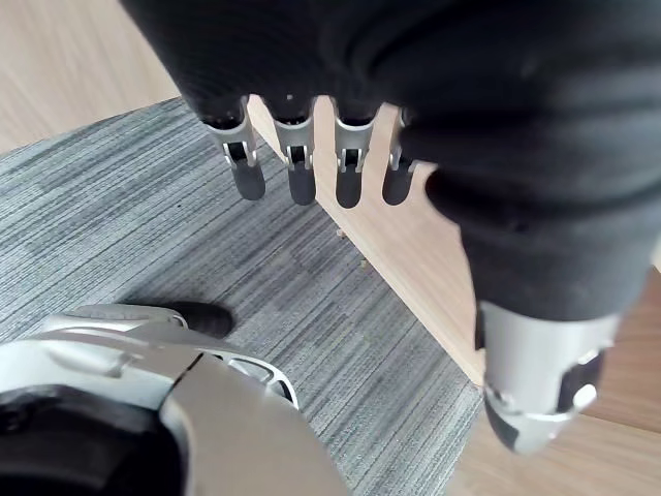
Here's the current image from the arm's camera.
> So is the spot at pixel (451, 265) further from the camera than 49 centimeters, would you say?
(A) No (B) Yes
B
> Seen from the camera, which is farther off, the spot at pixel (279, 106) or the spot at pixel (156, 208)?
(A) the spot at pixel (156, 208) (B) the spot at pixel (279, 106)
A
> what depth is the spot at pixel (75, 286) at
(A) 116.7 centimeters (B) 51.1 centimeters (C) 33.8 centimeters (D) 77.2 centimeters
B
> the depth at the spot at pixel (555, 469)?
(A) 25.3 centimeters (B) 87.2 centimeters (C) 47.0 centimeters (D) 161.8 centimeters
C
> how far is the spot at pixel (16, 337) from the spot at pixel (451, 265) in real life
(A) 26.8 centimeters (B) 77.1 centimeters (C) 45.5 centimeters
B
